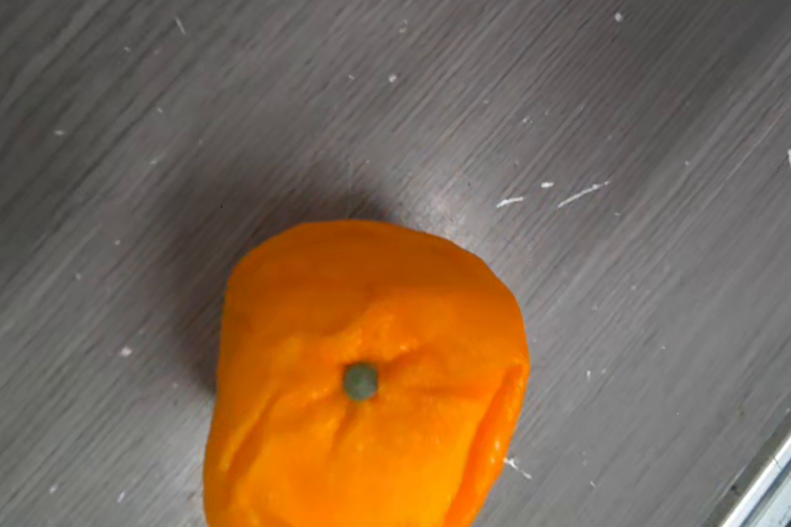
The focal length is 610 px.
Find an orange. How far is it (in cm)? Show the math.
Location: (377, 358)
Edge pixels: (217, 387), (515, 425)
Size in the image = √((515 − 217)² + (425 − 387)²) = 300 px
Physical size ≈ 5.7 cm
Distance = focal length × physical size ÷ size in the image = 610 × 5.7 ÷ 300 = 11.6 cm
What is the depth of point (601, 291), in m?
0.206
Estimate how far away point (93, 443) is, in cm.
14.7
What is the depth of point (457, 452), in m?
0.118
